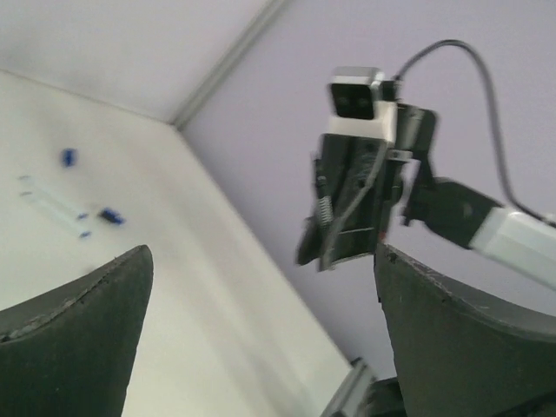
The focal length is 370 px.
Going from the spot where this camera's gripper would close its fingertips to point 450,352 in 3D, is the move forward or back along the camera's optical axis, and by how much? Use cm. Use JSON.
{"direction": "back", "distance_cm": 6.0}

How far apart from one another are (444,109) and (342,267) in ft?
1.233

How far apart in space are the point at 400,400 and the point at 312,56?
0.694 m

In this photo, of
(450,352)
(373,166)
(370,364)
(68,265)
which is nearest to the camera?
(450,352)

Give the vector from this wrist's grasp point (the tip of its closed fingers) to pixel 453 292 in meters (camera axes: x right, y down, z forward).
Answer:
(0.051, 0.003, -0.053)

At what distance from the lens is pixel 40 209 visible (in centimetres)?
43.8

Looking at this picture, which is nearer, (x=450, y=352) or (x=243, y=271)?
(x=450, y=352)

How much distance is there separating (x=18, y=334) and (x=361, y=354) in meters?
0.811

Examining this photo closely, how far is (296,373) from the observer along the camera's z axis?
0.585 meters

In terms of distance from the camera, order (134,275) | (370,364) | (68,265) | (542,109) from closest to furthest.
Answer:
(134,275), (68,265), (542,109), (370,364)

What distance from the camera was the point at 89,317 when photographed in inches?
3.70

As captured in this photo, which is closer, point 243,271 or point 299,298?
point 243,271

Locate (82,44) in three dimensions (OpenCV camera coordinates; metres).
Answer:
(-0.348, -0.292, 0.651)

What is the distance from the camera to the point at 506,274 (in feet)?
2.245

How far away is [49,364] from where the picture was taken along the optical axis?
7.7 centimetres

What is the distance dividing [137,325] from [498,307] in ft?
0.361

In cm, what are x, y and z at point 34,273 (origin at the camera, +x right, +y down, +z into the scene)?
(-25.1, 6.7, 37.5)

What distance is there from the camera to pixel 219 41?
2.828 ft

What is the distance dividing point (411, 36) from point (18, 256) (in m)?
0.766

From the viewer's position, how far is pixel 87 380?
9.3cm

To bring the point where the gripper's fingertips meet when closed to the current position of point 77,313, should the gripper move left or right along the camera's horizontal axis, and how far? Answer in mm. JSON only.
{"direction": "left", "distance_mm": 43}

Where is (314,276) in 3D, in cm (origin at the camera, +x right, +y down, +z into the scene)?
(8.0, 15.2, 83.6)

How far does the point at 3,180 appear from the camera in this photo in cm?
42.8

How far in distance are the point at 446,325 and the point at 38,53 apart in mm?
743

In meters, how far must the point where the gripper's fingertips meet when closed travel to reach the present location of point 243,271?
0.552

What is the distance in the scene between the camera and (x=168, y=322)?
0.464 metres

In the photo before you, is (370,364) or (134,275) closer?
(134,275)
